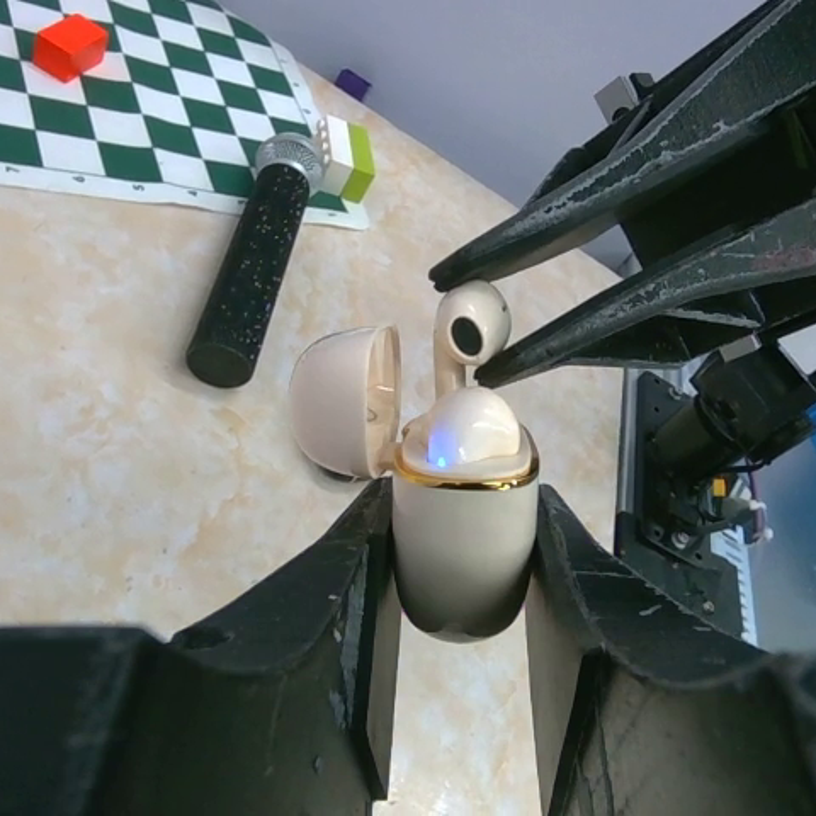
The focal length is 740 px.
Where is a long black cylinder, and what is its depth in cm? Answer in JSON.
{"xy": [225, 344], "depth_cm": 41.2}
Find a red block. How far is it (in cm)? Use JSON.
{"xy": [70, 43], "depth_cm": 51.0}
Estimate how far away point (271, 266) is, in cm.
46.9
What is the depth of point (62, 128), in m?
0.491
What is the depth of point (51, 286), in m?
0.416
